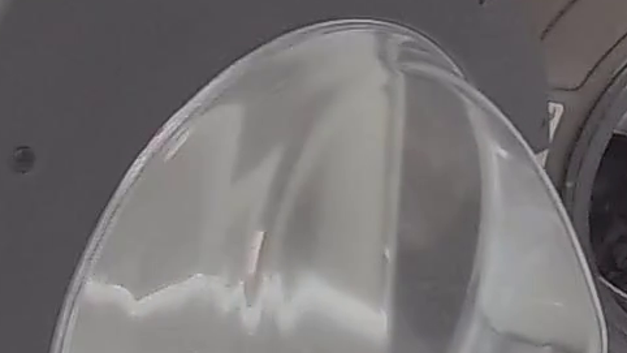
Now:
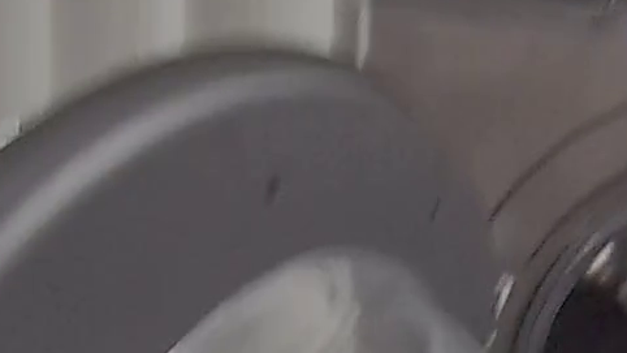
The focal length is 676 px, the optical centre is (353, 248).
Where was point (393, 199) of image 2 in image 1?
out of view
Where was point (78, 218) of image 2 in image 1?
out of view
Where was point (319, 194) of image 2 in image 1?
out of view
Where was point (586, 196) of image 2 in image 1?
out of view
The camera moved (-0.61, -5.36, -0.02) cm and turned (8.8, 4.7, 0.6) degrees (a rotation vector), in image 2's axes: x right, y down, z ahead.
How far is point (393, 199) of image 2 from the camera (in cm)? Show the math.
In image 1: out of view, so can't triangulate
Depth ≈ 31.3 cm
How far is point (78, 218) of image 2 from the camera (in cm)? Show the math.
In image 1: out of view, so can't triangulate
Depth ≈ 17.8 cm
